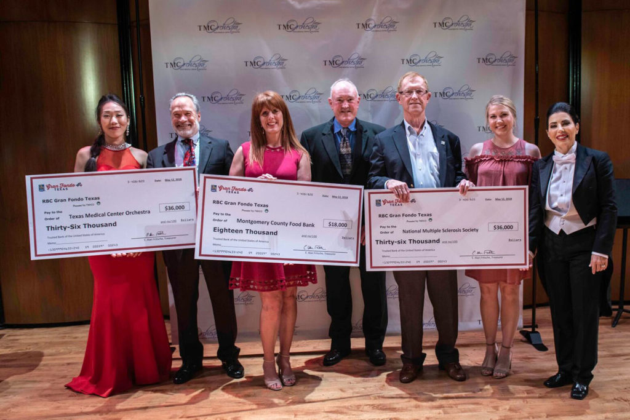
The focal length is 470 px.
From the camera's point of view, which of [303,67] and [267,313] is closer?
[267,313]

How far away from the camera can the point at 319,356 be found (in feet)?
11.6

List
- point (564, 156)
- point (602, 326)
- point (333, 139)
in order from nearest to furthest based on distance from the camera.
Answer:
point (564, 156) < point (333, 139) < point (602, 326)

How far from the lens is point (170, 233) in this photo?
114 inches

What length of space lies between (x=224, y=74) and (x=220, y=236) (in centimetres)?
154

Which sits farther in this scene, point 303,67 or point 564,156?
point 303,67

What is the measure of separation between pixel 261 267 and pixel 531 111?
3.05 m

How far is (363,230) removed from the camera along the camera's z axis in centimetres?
304

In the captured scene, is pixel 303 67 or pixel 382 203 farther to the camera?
pixel 303 67

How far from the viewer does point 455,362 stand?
3068mm

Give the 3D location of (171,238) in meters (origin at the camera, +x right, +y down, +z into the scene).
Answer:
(-0.88, 0.17, 2.90)

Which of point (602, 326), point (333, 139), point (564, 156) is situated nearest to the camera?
point (564, 156)

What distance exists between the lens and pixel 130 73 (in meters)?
3.98

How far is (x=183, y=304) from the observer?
3.13 m

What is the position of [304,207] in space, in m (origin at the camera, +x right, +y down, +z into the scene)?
(-0.06, -0.01, 2.80)

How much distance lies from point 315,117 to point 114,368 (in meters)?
2.30

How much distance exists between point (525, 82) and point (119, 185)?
141 inches

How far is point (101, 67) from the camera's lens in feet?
13.8

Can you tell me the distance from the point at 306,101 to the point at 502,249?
187 centimetres

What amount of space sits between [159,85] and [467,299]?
3.06 m

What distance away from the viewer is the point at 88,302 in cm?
443

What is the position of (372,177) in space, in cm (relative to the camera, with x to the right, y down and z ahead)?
(36, -21, 297)

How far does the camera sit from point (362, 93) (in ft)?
12.4
